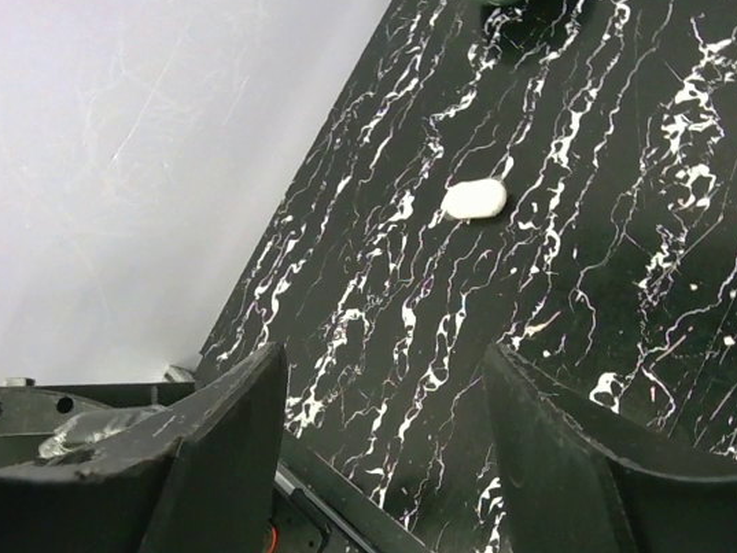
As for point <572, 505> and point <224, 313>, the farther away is point <224, 313>.
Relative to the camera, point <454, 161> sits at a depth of 61.4 cm.
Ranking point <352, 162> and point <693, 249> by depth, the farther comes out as point <352, 162>.
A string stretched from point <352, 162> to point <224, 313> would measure 28.2 cm.
